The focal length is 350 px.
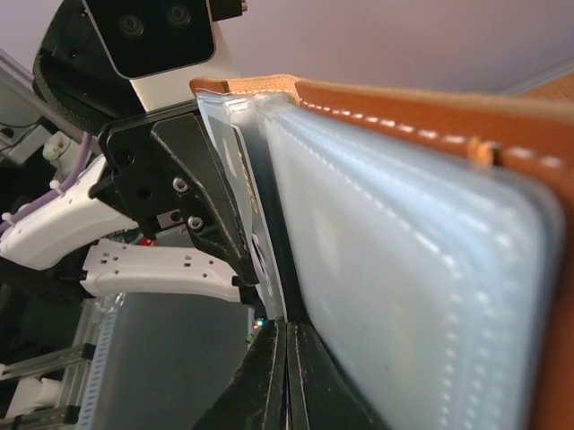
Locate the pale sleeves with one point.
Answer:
(404, 270)

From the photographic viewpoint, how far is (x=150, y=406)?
23.02 inches

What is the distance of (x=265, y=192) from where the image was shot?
10.1 cm

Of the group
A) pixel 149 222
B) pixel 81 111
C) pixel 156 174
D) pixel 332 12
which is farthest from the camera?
pixel 332 12

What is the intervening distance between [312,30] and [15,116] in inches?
23.67

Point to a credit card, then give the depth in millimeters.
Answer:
(248, 189), 104 millimeters

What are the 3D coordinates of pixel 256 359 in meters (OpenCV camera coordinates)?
(-0.006, 0.029, 0.070)

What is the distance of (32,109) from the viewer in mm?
688

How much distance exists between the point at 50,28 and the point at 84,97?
3.8cm

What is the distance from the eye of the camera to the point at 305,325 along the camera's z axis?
86mm

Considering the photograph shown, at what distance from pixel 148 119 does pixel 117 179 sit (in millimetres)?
35

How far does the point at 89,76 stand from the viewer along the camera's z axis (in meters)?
0.20

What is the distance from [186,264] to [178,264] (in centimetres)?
1.1

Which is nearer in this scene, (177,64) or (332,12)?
(177,64)

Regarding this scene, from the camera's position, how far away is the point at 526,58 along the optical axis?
57.3 centimetres

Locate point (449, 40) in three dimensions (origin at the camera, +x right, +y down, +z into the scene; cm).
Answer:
(25.8, -26.8, 54.4)

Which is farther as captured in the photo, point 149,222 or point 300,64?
point 300,64

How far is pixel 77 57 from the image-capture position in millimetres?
195

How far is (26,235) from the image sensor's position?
1.136ft
